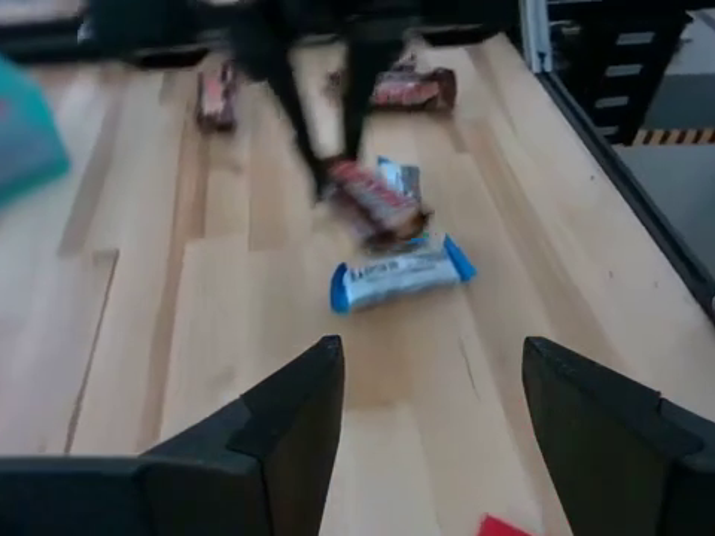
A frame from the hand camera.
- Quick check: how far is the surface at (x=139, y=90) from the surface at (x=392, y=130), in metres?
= 0.254
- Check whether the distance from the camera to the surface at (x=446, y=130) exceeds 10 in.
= yes
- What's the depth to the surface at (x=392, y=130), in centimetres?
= 41.5
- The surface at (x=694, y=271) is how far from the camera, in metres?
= 0.293
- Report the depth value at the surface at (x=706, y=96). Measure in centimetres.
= 190.5
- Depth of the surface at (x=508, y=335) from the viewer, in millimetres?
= 275
